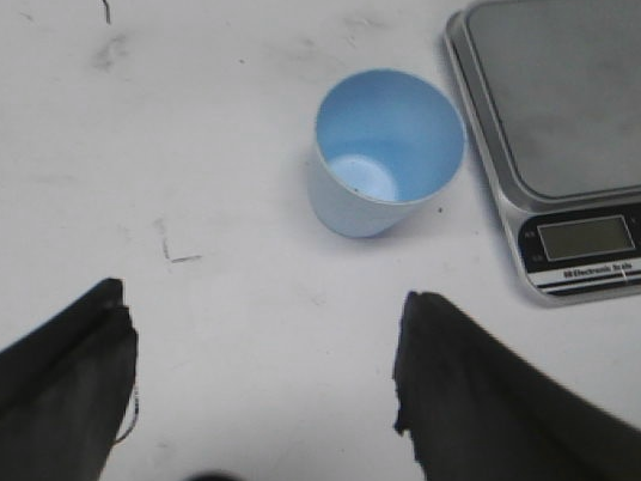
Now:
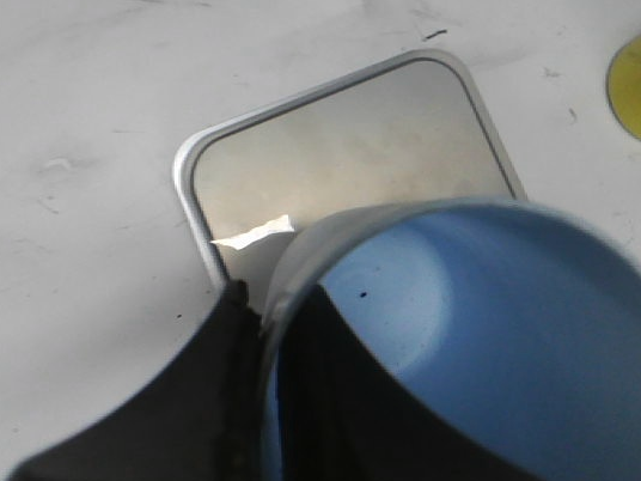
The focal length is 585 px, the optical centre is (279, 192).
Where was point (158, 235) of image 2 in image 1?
[419, 78]
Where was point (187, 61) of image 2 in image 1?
out of view
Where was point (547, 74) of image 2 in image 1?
out of view
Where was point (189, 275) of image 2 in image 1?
hidden
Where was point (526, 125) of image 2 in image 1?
out of view
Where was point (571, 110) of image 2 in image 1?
out of view
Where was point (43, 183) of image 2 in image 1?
[349, 32]
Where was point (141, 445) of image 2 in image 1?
on the gripper
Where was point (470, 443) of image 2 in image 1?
on the gripper
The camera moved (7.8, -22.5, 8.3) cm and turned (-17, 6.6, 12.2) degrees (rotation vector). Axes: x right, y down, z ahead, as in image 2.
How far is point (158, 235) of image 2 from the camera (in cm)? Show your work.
Match in image 1: (419, 78)
Lens distortion: small
Without the rotation = (419, 78) rotated by (17, -6.6, -12.2) degrees = (312, -138)
Disparity in y = -138 - 235 = -373 px
Pixels from centre = -138 - 192 = -330 px
Depth = (focal length * move down - pixels from centre * move ahead) / disparity = (585 * (-22.5) - (-330) * 8.3) / (-373) = (-13162.5 - (-2739)) / (-373) = -10423.5 / (-373) = 27.9 cm
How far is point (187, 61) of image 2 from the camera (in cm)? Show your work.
Match in image 1: out of view, so can't triangulate
Estimated depth: about 29.3 cm
